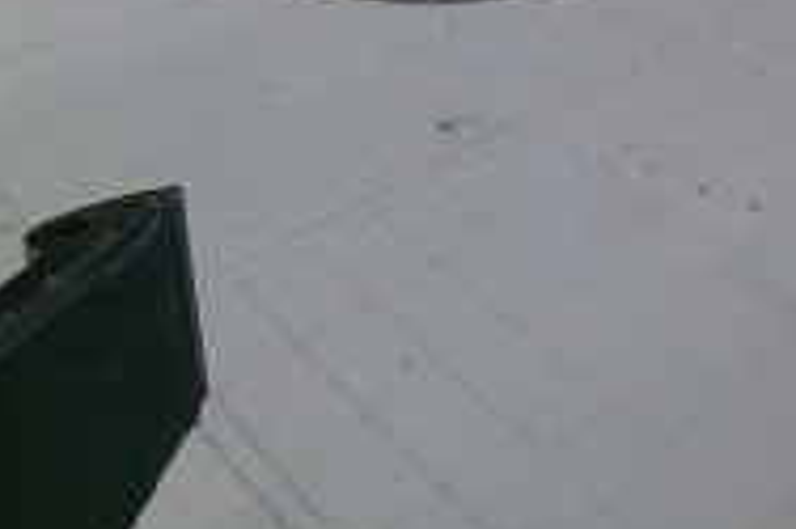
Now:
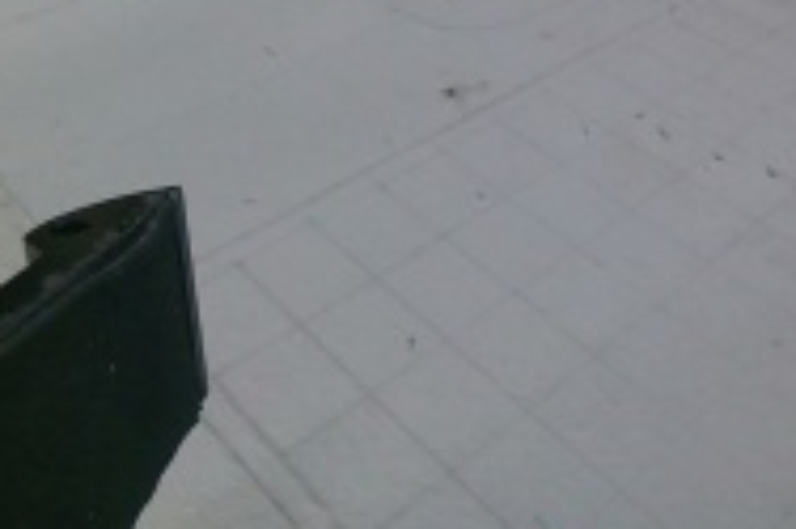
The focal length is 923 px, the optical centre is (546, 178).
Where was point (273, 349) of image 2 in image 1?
[272, 368]
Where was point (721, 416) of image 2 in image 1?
[701, 437]
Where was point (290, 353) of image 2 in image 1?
[288, 372]
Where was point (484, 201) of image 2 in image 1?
[477, 229]
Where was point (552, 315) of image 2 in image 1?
[541, 339]
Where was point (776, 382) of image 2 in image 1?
[755, 406]
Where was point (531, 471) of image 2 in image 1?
[518, 487]
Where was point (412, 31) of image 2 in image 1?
[410, 66]
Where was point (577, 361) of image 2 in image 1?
[564, 384]
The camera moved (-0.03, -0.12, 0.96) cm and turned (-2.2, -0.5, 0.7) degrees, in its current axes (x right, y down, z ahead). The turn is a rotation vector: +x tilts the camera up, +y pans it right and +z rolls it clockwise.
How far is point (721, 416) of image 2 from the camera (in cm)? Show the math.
Match in image 1: (701, 437)
Lens distortion: small
Without the rotation = (701, 437) rotated by (2.2, 0.5, -0.7) degrees = (711, 398)
Disparity in y = 398 − 416 = -18 px
Pixels from centre = 398 − 178 = 220 px
Depth = (focal length × move down − pixels from centre × move ahead) / disparity = (923 × (-0.12) − 220 × 0.96) / (-18) = (-110.76 − 211.2) / (-18) = -321.96 / (-18) = 17.9 cm
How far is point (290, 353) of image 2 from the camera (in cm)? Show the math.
Match in image 1: (288, 372)
Lens distortion: small
Without the rotation = (288, 372) rotated by (2.2, 0.5, -0.7) degrees = (301, 338)
Disparity in y = 338 − 353 = -15 px
Pixels from centre = 338 − 178 = 160 px
Depth = (focal length × move down − pixels from centre × move ahead) / disparity = (923 × (-0.12) − 160 × 0.96) / (-15) = (-110.76 − 153.6) / (-15) = -264.36 / (-15) = 17.6 cm
